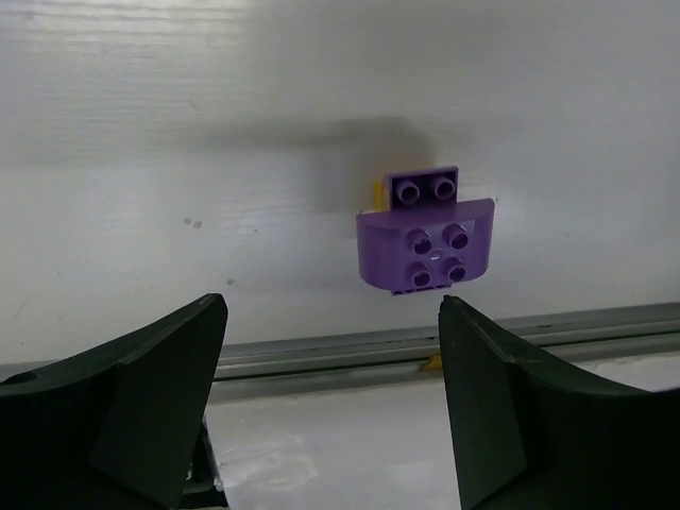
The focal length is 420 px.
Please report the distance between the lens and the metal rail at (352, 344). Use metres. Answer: ~0.272 m
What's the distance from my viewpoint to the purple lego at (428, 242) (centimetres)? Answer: ~17.3 cm
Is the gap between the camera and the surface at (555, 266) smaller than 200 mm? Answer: No
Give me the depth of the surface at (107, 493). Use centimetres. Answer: ~8.3 cm
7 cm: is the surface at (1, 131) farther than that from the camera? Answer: Yes
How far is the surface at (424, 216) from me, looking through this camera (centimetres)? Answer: ~17.8 cm
